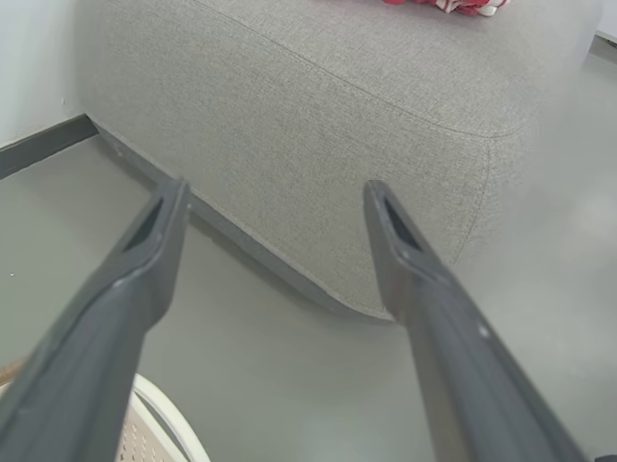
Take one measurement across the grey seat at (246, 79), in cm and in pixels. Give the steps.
Physical size: about 49.9 cm
Opposite edges: (75, 29), (523, 160)
Apparent size = sqrt((523 - 75)^2 + (160 - 29)^2) = 467 px
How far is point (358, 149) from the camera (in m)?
0.366
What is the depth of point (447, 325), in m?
0.071
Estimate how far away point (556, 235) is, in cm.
75.8
